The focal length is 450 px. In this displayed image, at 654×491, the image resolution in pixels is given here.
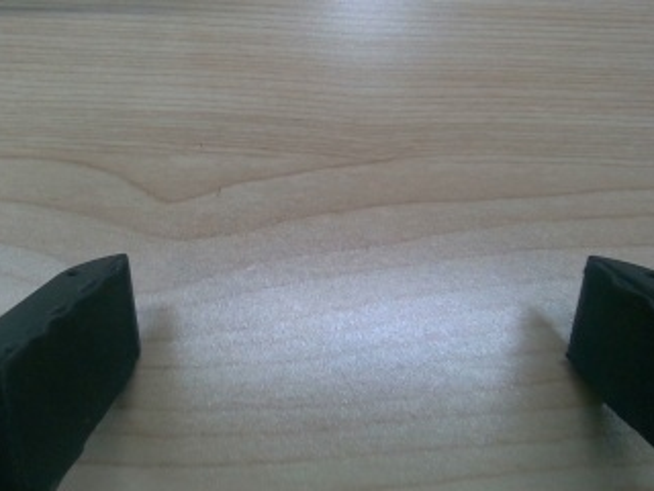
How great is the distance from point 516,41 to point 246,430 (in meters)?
0.14

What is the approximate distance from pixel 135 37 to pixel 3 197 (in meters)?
0.06

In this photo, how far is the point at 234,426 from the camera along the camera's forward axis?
89 mm

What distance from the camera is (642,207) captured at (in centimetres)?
11.4

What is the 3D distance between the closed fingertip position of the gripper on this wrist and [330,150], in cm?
3.3

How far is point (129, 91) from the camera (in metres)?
0.13

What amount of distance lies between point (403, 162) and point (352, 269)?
0.03 meters

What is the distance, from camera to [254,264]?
0.10 metres

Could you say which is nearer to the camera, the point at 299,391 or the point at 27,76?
the point at 299,391

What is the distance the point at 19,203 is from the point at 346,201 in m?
0.08

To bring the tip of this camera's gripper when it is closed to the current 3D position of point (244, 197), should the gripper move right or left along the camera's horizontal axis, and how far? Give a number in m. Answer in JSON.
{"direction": "left", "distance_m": 0.026}

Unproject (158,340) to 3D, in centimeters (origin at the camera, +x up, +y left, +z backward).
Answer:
(-2.1, 3.7, -9.7)

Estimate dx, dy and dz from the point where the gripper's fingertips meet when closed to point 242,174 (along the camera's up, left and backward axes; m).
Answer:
(0.025, 0.027, -0.002)

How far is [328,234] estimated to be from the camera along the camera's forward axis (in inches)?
4.25

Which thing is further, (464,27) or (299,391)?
(464,27)

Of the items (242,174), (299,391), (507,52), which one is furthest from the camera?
(507,52)

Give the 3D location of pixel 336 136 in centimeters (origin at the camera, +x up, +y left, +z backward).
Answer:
(3.0, -0.2, -12.1)

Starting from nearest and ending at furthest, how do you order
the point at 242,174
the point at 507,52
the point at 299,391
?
the point at 299,391
the point at 242,174
the point at 507,52

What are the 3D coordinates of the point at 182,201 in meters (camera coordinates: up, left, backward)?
(0.011, 0.036, -0.111)

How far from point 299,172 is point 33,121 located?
2.99 inches

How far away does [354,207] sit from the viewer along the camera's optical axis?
11.1 centimetres

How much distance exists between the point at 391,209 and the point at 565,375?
0.174ft

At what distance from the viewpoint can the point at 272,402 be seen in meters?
0.09

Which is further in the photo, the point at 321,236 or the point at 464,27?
the point at 464,27

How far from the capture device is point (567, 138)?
0.12 metres

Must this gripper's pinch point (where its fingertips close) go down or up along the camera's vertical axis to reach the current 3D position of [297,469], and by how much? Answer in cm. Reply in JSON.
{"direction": "down", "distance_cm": 3.7}

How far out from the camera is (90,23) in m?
0.14
